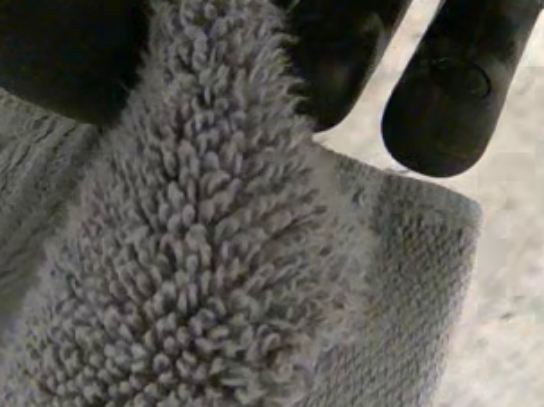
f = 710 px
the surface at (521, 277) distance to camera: 21.7in
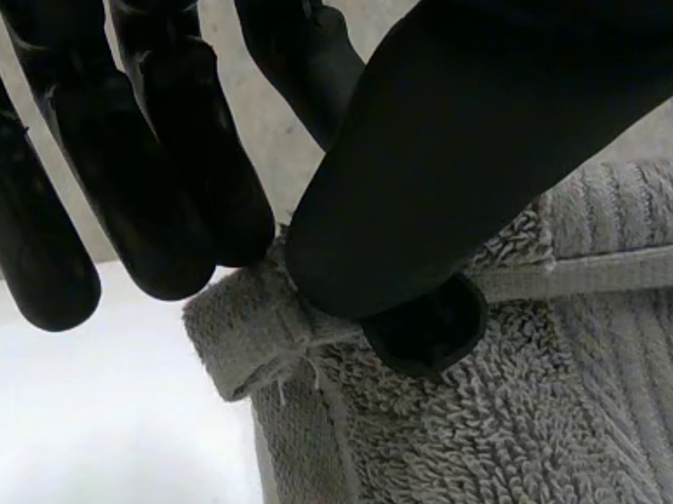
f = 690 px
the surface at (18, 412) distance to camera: 13.9in
